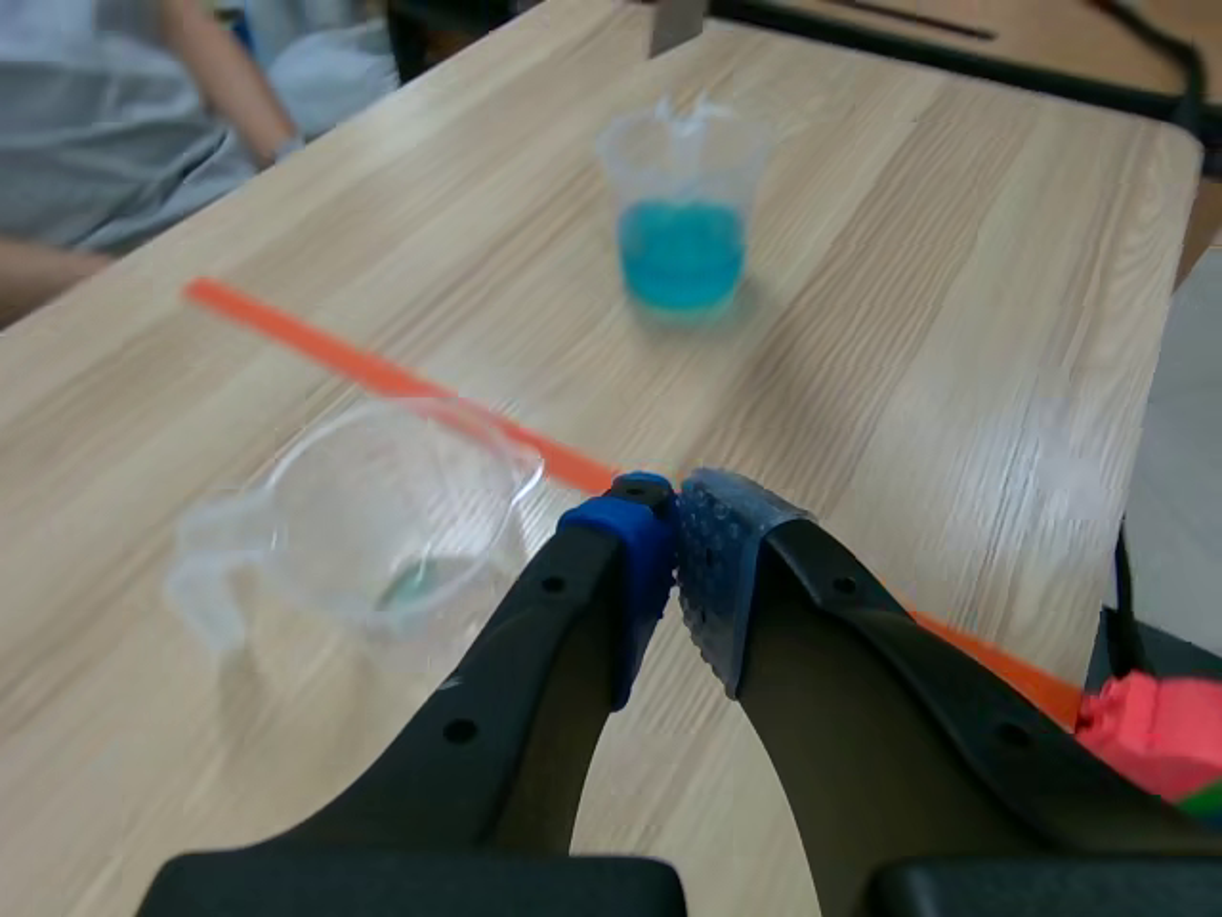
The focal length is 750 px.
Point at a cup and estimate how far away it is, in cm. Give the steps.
Pixel: (694, 268)
Opposite edges: (649, 306), (691, 114)
Apparent size = √((691 − 649)² + (306 − 114)²) = 197 px
Real size ≈ 11.4 cm
Depth = focal length × real size / apparent size = 750 × 11.4 / 197 = 43.4 cm
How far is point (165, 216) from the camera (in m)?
0.701
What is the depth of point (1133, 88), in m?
0.611
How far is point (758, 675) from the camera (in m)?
0.090
